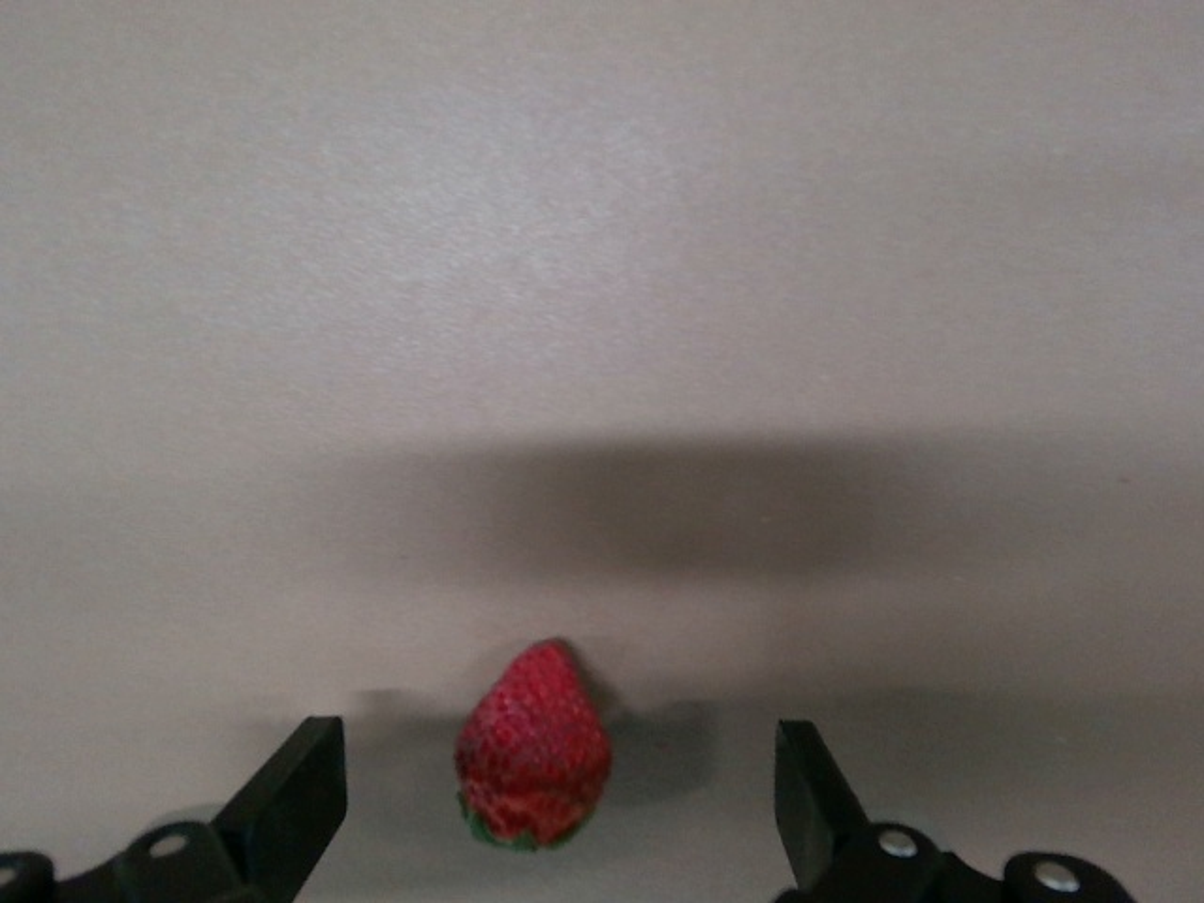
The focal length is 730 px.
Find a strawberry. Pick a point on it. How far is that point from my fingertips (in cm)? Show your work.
Where the fingertips would meet: pixel (562, 735), depth ~ 16.4 cm
Strawberry: pixel (533, 747), depth ~ 14.1 cm
Ahead = object depth - fingertip depth = 14.1 - 16.4 = -2.3 cm
Right of the fingertips ~ -0.4 cm
Down from the fingertips ~ -0.6 cm
Distance = sqrt(ahead**2 + right**2 + down**2) = sqrt((-2.3)**2 + (-0.4)**2 + (-0.6)**2) = 2.4 cm
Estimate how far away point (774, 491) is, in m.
0.150
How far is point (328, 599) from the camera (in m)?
0.155
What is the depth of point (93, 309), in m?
0.149
